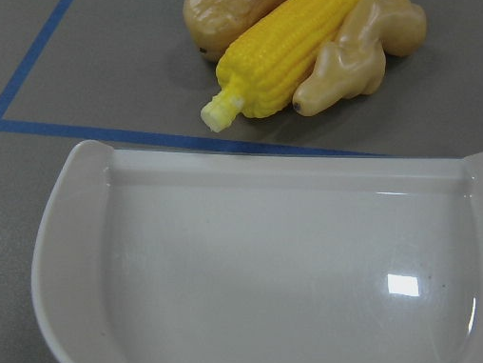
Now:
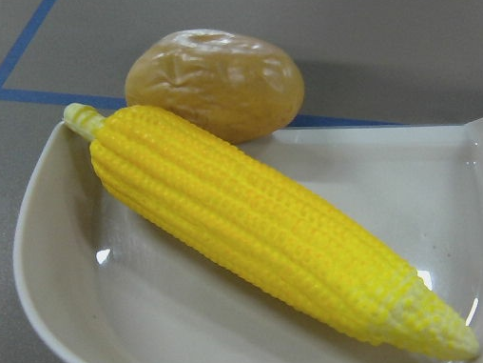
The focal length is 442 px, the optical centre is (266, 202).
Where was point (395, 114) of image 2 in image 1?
[389, 145]
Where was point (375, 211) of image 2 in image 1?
[372, 242]
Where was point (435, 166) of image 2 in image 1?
[430, 196]
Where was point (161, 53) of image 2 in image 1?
moved
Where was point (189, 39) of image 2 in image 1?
moved
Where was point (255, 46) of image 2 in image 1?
moved
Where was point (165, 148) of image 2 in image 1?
moved
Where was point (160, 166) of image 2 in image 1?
moved
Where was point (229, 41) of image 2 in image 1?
moved
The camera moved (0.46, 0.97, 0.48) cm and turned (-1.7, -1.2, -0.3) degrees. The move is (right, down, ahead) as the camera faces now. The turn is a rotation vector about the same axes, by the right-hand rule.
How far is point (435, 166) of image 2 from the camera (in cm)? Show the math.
Match in image 1: (430, 196)
Lens distortion: small
Corrected for the turn = (430, 196) rotated by (1.7, 1.2, 0.3) degrees = (441, 184)
Disparity in y = 184 - 166 = 18 px
Pixels from centre = 184 - 202 = -18 px
Depth = (focal length × move down - pixels from centre × move ahead) / disparity = (442 × 0.97 - (-18) × 0.48) / 18 = (428.74 - (-8.64)) / 18 = 437.38 / 18 = 24.3 cm
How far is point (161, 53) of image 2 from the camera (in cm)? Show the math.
Match in image 1: it moved, so can't triangulate
Depth ≈ 21.9 cm
